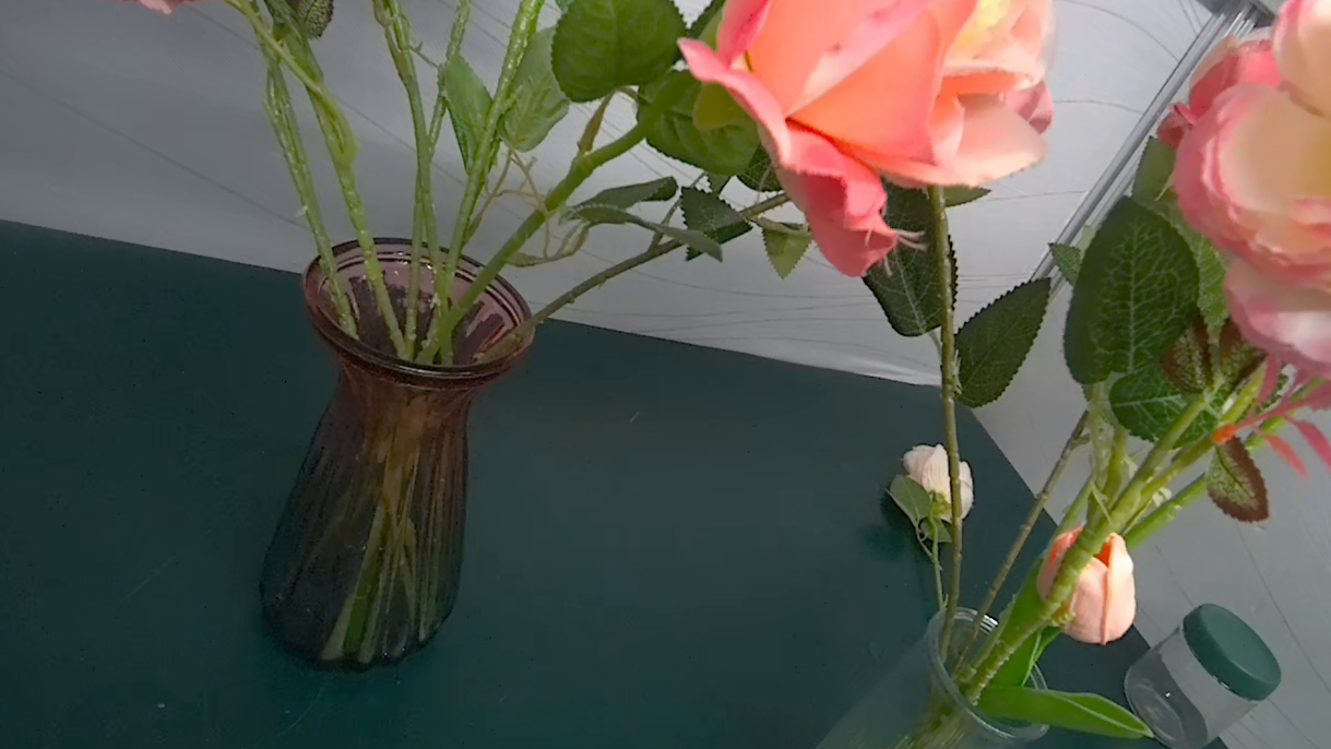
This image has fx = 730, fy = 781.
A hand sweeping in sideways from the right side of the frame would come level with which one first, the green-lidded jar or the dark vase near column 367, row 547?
the green-lidded jar

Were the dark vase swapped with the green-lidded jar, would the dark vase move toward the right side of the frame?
yes

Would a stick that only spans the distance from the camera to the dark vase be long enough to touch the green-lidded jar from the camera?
no

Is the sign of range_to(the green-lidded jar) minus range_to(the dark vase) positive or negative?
positive

